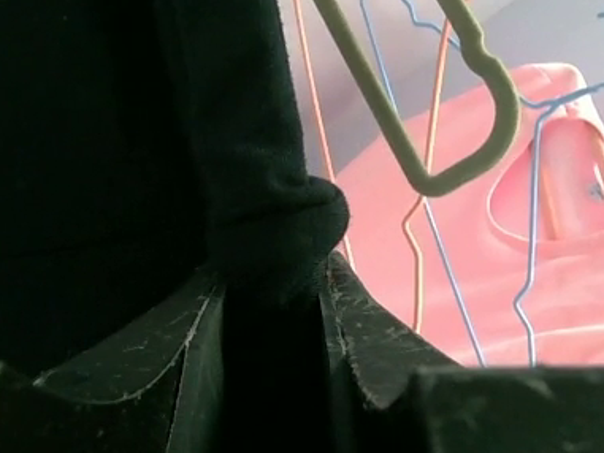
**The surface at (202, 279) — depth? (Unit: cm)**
It's about 11.6 centimetres away.

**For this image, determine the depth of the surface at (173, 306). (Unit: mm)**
104 millimetres.

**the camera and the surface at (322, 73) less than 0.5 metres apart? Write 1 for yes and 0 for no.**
0

